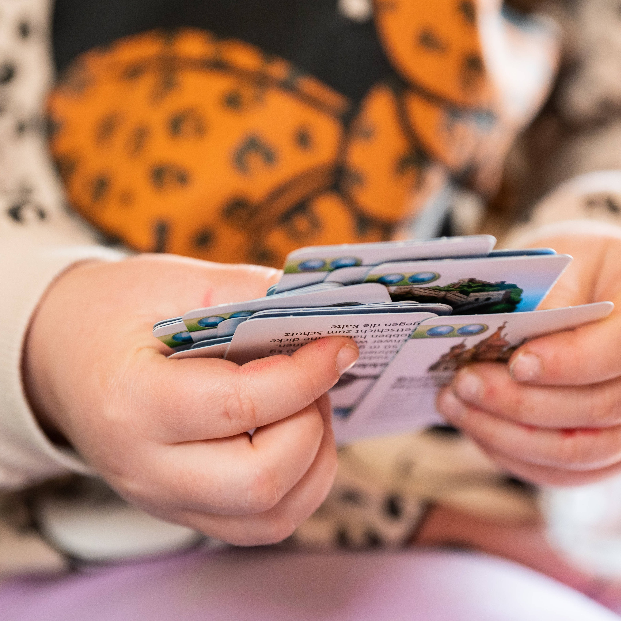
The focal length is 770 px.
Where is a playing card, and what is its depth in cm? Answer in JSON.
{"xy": [444, 361], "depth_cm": 19.5}
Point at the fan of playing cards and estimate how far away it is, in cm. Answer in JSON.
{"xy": [391, 320], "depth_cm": 16.7}
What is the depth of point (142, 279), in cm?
18.7
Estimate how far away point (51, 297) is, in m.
0.196
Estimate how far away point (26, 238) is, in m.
0.210
